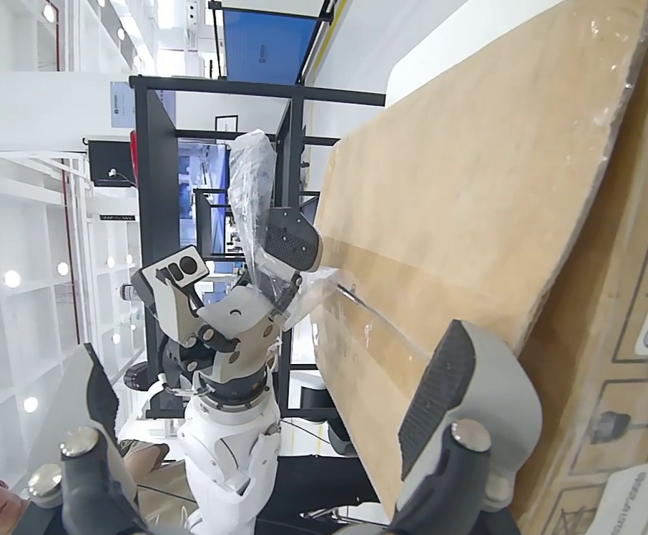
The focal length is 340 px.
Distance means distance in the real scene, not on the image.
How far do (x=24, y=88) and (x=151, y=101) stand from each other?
132.74 inches

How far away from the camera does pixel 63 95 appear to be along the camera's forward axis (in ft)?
9.519

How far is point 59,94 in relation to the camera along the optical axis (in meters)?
2.894

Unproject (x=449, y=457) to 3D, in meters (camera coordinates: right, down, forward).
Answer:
(0.024, 0.036, 0.065)

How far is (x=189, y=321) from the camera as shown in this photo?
229 millimetres

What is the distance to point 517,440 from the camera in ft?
0.240

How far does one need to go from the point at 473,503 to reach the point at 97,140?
379.6 centimetres

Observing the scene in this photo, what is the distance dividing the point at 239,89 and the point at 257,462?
660mm

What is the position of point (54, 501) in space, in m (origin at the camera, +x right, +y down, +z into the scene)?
(-0.054, 0.047, 0.058)

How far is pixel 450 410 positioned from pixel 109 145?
3675 mm

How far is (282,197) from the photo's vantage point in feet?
3.417

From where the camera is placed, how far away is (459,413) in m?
0.073

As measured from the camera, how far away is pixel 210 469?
31.7 centimetres

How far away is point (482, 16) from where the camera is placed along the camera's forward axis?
409 millimetres

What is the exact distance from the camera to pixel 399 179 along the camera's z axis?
18.1cm

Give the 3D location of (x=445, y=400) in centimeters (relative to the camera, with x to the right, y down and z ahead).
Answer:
(2.7, 3.0, 7.9)
